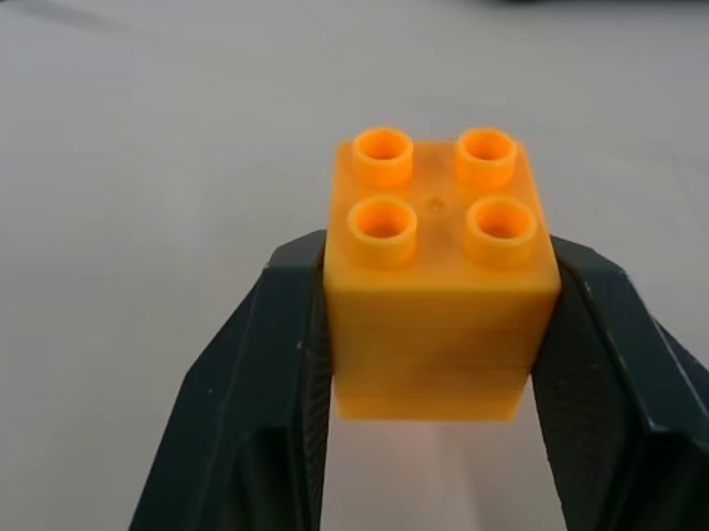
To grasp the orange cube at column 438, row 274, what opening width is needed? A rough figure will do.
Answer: approx. 3 centimeters
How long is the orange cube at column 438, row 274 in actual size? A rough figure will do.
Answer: approx. 5 centimeters
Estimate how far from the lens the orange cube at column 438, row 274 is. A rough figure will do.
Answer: approx. 8 centimeters
